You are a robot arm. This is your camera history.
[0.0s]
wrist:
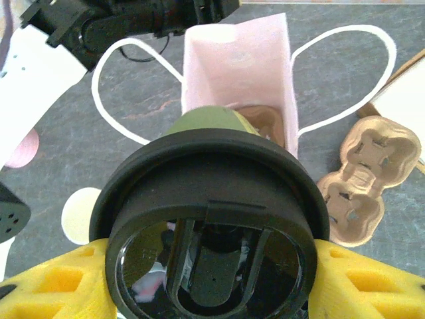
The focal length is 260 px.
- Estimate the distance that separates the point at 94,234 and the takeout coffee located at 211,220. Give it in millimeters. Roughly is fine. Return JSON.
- {"answer_mm": 49}
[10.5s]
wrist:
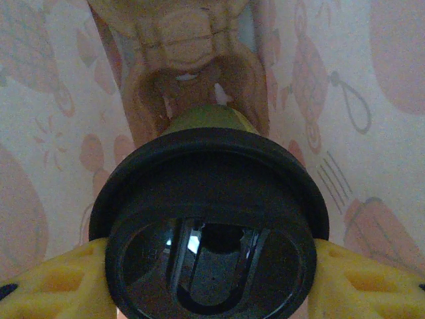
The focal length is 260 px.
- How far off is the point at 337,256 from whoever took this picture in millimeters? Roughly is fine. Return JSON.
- {"answer_mm": 79}
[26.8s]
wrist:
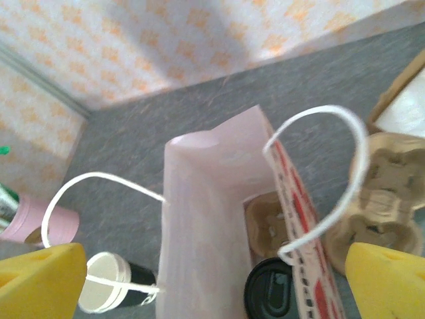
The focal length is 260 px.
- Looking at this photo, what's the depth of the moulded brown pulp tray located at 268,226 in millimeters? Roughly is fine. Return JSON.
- {"answer_mm": 448}
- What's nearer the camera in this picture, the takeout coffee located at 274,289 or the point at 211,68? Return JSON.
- {"answer": "takeout coffee located at 274,289"}
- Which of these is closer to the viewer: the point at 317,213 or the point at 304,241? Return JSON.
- {"answer": "point at 304,241"}
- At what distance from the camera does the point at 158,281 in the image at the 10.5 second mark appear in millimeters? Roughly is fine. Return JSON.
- {"answer_mm": 82}
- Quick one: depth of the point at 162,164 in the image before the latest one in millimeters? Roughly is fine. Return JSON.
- {"answer_mm": 84}
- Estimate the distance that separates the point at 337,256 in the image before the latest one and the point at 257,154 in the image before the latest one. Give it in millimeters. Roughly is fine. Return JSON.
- {"answer_mm": 40}
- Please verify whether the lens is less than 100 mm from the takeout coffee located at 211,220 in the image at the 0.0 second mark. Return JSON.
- {"answer": true}
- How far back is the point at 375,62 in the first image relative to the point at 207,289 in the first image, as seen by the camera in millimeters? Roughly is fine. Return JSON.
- {"answer_mm": 423}
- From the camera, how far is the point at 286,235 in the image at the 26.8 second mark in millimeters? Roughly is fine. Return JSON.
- {"answer_mm": 434}
